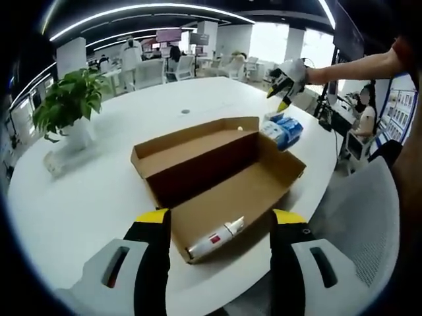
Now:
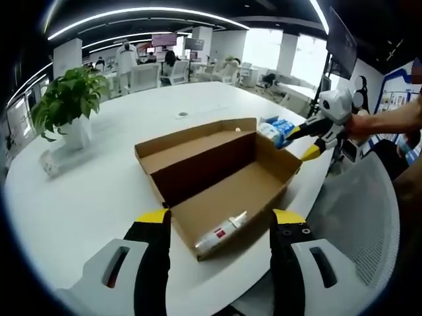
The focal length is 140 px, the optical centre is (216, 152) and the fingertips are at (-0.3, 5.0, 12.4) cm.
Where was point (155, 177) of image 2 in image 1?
[151, 181]
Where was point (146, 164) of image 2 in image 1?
[143, 166]
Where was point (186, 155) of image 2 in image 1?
[185, 156]
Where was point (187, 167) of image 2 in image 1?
[186, 169]
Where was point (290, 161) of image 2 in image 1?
[293, 164]
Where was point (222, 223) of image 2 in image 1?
[217, 229]
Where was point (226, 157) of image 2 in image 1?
[226, 158]
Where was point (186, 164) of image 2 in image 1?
[185, 166]
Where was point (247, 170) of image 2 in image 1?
[249, 171]
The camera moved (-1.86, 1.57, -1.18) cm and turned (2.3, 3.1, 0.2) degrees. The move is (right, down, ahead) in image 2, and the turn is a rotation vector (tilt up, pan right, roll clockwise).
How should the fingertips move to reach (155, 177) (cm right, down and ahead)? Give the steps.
Same point in image 1: (151, 181)
Lens distortion: too large to triangulate
Depth ≈ 22.8 cm
Right of the camera ≈ -10.9 cm
Down from the camera ≈ 4.3 cm
Offset = (right, down, depth) − fingertips = (-10.9, 4.3, 22.8) − (-0.3, 5.0, 12.4) = (-10.6, -0.7, 10.4) cm
Between the fingers? no
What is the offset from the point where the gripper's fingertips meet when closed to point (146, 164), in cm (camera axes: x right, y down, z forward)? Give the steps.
Same point in image 1: (143, 166)
Lens distortion: small
With the camera's turn undone = (143, 166) rotated by (-2.3, -3.1, -0.2) degrees = (133, 173)
Parallax in x = 133 − 146 = -13 px
Pixels from centre = 133 − 216 = -83 px
Depth = (focal length × move right − pixels from centre × move ahead) ÷ parallax = (140 × (-1.86) − (-83) × (-1.18)) ÷ (-13) = (-260.4 − 97.94) ÷ (-13) = -358.34 ÷ (-13) = 27.6 cm
Right of the camera ≈ -15.4 cm
Down from the camera ≈ 2.4 cm
Offset = (right, down, depth) − fingertips = (-15.4, 2.4, 27.6) − (-0.3, 5.0, 12.4) = (-15.1, -2.6, 15.2) cm
Between the fingers? no
